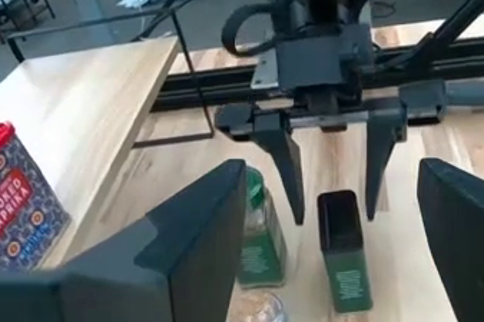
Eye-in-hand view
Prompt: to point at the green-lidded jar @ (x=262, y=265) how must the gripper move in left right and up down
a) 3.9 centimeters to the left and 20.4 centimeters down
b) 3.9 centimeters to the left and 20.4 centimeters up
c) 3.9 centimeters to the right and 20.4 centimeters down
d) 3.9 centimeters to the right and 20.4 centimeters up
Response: a) 3.9 centimeters to the left and 20.4 centimeters down

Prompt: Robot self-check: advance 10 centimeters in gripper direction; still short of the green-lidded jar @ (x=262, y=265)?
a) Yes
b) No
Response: a) Yes

